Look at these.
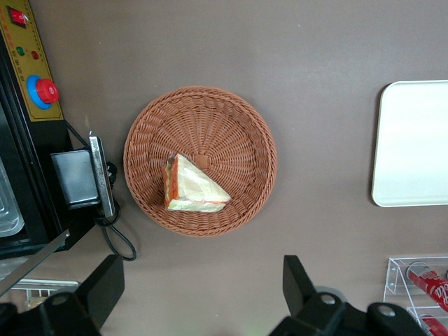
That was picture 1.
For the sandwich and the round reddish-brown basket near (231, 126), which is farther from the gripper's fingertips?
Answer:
round reddish-brown basket
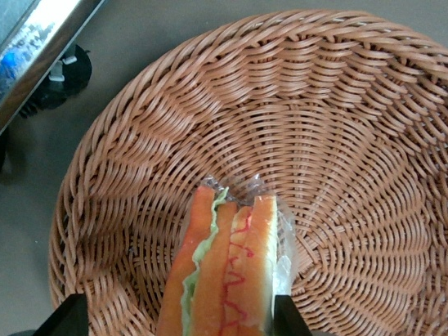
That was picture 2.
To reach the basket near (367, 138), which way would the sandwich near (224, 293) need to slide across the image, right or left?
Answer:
right
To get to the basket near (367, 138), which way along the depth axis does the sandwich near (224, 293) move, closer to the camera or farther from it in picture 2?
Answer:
farther
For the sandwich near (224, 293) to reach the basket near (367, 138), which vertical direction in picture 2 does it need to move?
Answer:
up
